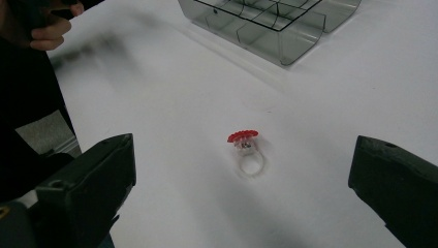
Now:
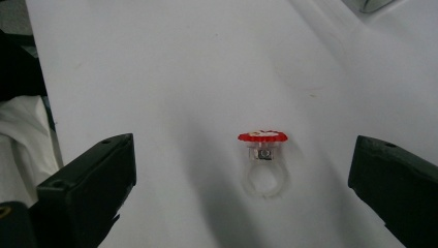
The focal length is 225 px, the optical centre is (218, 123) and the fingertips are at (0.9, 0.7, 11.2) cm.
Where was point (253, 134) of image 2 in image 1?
[236, 133]
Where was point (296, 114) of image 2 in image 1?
[261, 122]
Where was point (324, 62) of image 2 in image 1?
[271, 93]
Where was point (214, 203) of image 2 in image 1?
[219, 191]
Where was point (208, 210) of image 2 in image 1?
[216, 198]
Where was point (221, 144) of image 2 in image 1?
[216, 150]
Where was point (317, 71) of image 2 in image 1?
[268, 99]
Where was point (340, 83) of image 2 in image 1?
[284, 102]
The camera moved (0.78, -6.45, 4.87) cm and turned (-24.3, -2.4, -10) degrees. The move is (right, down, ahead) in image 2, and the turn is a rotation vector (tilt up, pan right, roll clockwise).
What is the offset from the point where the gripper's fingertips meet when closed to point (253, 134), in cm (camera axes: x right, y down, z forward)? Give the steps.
In image 1: (236, 133)
Lens distortion: small
Corrected for the turn = (236, 133) rotated by (24.3, 2.4, 10) degrees = (254, 38)
Shift in y = 38 - 134 = -96 px
Pixels from centre = 38 - 123 = -85 px
Depth = (focal length · move down - pixels from centre · move ahead) / shift = (225 · (-6.45) - (-85) · 4.87) / (-96) = (-1451.25 - (-413.95)) / (-96) = -1037.3 / (-96) = 10.8 cm
Right of the camera = (x - centre x) · depth / focal length = (253 - 218) · 10.8 / 225 = 1.7 cm
Down from the camera = (y - centre y) · depth / focal length = (134 - 123) · 10.8 / 225 = 0.5 cm
Offset = (right, down, depth) - fingertips = (1.7, 0.5, 10.8) - (0.9, 0.7, 11.2) = (0.8, -0.2, -0.4) cm
Would closing now pinch that exact spot? yes
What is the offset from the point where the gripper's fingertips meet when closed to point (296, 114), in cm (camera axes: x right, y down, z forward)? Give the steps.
In image 1: (261, 122)
Lens distortion: small
Corrected for the turn = (261, 122) rotated by (24.3, 2.4, 10) degrees = (284, 30)
Shift in y = 30 - 114 = -84 px
Pixels from centre = 30 - 123 = -93 px
Depth = (focal length · move down - pixels from centre · move ahead) / shift = (225 · (-6.45) - (-93) · 4.87) / (-84) = (-1451.25 - (-452.91)) / (-84) = -998.34 / (-84) = 11.9 cm
Right of the camera = (x - centre x) · depth / focal length = (296 - 218) · 11.9 / 225 = 4.1 cm
Down from the camera = (y - centre y) · depth / focal length = (114 - 123) · 11.9 / 225 = -0.5 cm
Offset = (right, down, depth) - fingertips = (4.1, -0.5, 11.9) - (0.9, 0.7, 11.2) = (3.2, -1.2, 0.7) cm
Would closing now pinch that exact spot? maybe
